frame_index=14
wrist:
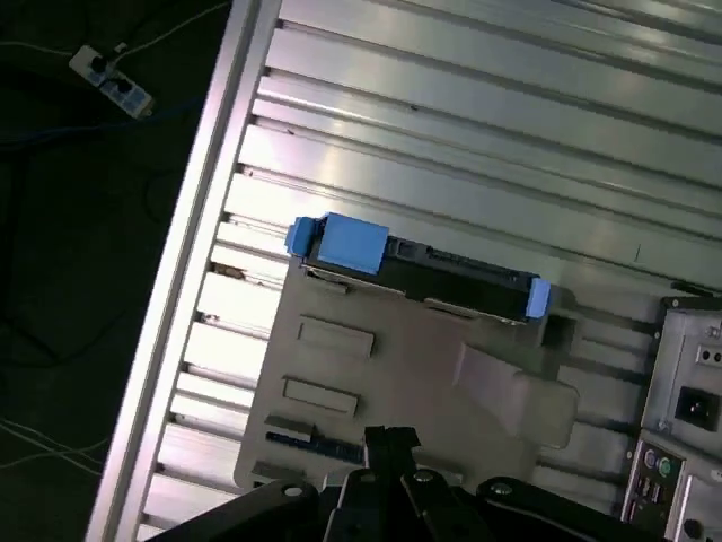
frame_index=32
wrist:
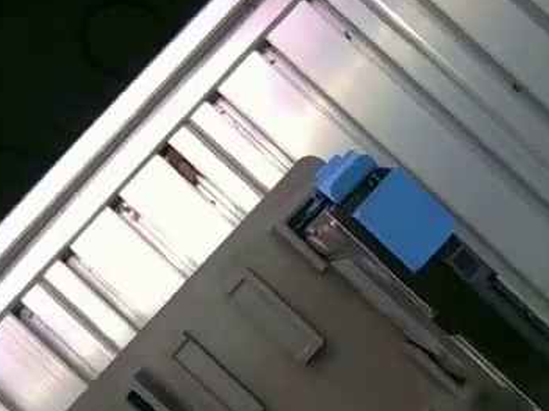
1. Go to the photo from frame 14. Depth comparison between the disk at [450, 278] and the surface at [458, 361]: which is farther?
The surface at [458, 361]
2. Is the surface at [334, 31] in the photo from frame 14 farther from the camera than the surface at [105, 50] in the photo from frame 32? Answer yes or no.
No
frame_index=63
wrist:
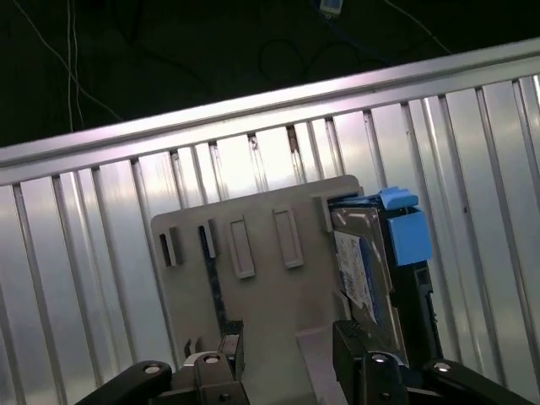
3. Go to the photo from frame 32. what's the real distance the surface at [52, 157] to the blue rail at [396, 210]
1.103 metres
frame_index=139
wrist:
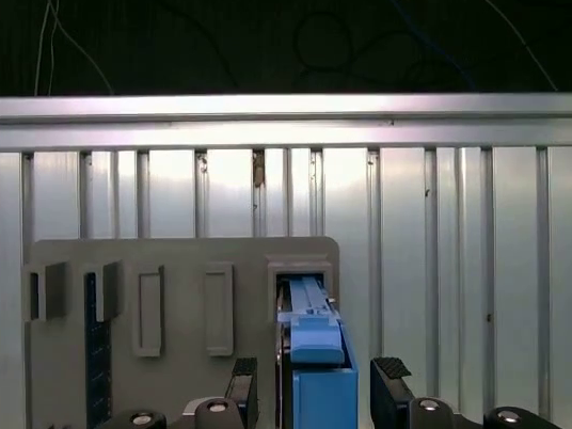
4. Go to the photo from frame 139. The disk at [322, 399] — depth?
0.134 metres
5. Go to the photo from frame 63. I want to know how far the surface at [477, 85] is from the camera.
0.341 metres
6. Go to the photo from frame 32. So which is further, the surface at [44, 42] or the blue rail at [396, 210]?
The surface at [44, 42]
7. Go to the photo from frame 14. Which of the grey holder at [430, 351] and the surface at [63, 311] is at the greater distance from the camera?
The surface at [63, 311]
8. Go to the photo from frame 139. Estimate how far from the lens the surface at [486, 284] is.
0.297 metres
